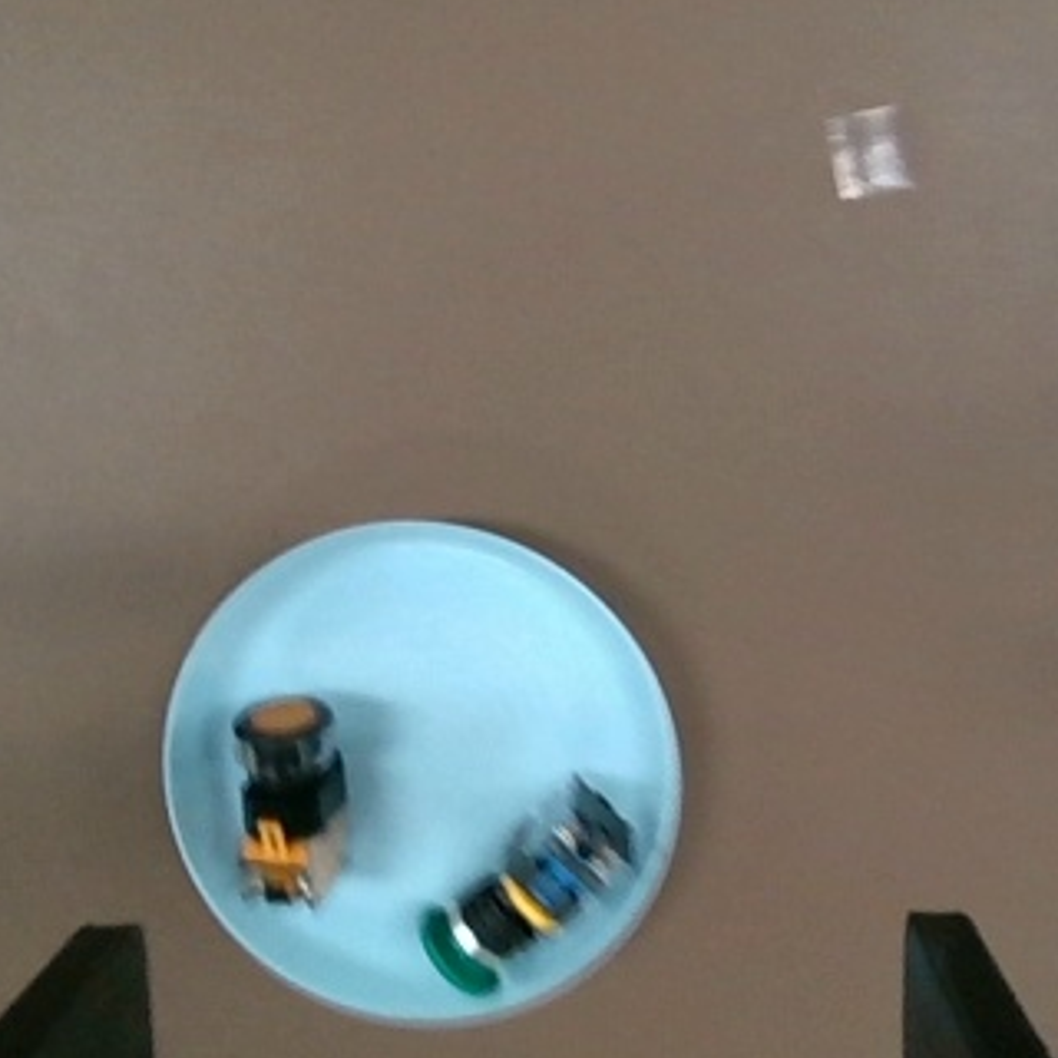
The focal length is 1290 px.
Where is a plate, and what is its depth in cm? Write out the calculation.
Position in the image: (477, 672)
Opposite edges: (163, 773), (679, 773)
Span in pixels = 679 − 163 = 516 px
Physical span ≈ 18.6 cm
Depth = focal length × physical span ÷ span in pixels = 1290 × 18.6 ÷ 516 = 46.5 cm
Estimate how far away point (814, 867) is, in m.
0.47
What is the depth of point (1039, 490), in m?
0.45
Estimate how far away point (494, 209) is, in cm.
44.9
